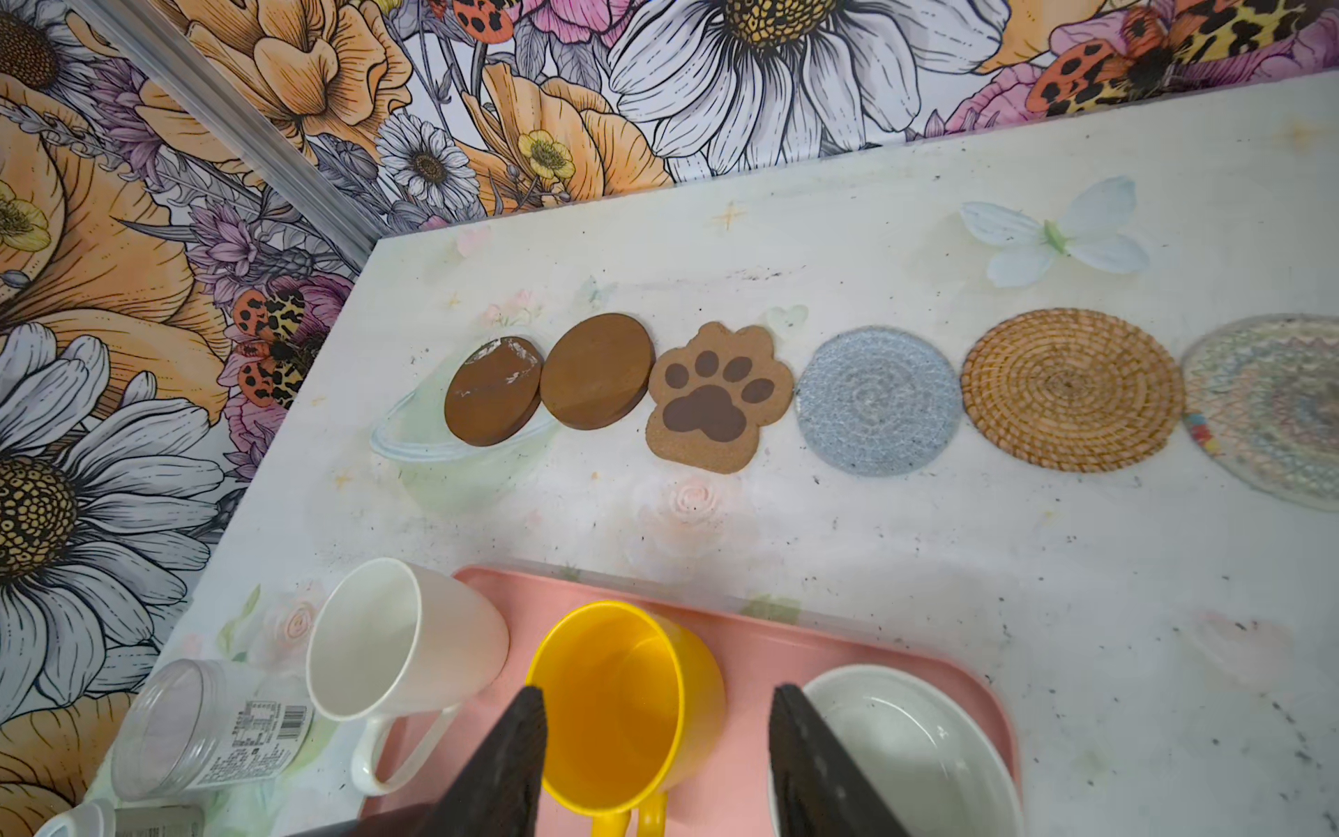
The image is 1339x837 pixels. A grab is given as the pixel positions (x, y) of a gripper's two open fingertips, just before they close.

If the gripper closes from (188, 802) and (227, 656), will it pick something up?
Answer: Yes

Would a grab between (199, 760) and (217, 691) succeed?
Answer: No

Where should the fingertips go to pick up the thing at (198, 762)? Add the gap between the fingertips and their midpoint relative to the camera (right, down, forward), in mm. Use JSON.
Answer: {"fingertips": [[184, 802], [231, 655]], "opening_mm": 90, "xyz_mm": [-335, 196, 350]}

